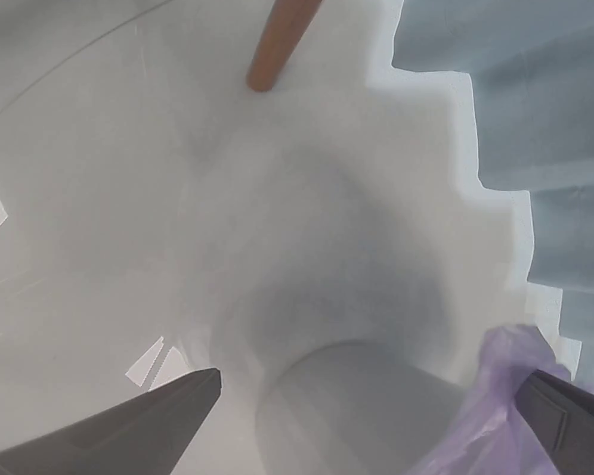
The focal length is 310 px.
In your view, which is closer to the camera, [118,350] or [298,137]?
[118,350]

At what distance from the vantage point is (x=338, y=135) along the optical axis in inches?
12.38

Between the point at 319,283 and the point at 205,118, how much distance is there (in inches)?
7.56

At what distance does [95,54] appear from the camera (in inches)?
9.16

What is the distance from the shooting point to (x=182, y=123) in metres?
0.264

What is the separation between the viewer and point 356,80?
0.319 m

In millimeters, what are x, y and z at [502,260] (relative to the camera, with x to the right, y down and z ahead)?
(315, 39, 412)

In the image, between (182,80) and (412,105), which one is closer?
(182,80)

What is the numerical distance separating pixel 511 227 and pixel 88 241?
546mm

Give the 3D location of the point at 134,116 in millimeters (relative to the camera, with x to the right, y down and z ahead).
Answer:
(-145, -102, 250)

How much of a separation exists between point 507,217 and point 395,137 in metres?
0.246

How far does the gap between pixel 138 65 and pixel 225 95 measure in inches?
3.38

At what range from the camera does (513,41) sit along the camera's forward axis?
23.8cm

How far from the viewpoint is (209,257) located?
0.277 metres

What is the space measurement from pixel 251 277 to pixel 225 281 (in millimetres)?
24

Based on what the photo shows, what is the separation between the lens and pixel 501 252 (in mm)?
412

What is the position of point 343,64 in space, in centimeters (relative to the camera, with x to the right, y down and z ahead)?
(4.7, -19.3, 31.2)

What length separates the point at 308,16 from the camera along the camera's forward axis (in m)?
0.165

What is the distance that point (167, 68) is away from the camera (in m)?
0.256

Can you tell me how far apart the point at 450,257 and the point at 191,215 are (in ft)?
1.031

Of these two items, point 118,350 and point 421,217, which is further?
point 421,217
